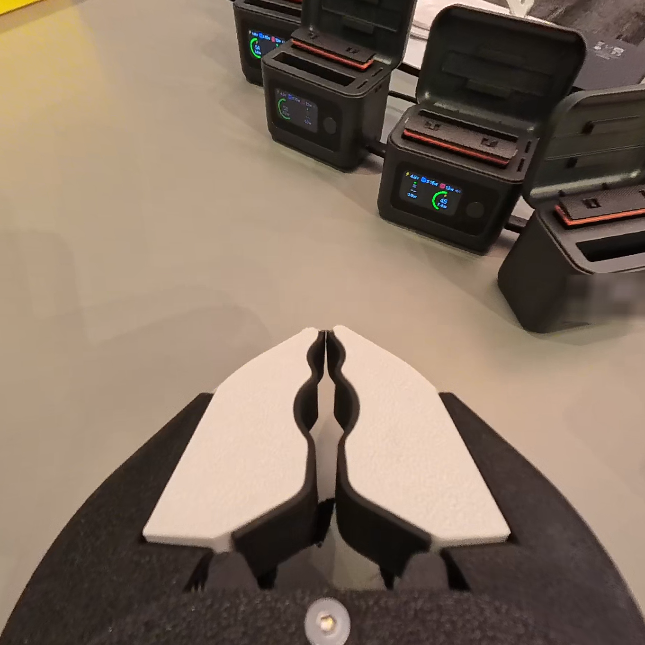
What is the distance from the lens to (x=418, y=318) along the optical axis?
20.5 cm

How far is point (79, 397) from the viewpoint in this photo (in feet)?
0.579

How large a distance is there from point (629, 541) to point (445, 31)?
0.254m

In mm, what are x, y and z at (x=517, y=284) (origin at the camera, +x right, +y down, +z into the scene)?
(102, -18, 199)

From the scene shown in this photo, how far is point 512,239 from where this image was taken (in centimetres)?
23.9

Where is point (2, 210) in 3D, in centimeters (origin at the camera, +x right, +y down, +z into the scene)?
(-19.6, -6.6, 24.6)

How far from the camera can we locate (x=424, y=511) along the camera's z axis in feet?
0.211

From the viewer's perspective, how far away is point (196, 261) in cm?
22.5

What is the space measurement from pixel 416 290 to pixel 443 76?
0.121 meters

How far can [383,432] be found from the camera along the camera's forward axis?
82 mm

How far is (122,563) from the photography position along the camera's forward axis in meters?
0.057

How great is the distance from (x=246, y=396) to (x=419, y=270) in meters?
0.158

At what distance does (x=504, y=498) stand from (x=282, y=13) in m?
0.344

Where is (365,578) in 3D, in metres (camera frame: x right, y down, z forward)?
(0.017, 0.098, 0.136)

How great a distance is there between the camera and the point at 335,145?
0.261m

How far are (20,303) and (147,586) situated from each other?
0.207 m

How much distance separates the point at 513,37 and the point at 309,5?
140 mm

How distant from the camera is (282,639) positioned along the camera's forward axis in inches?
1.75
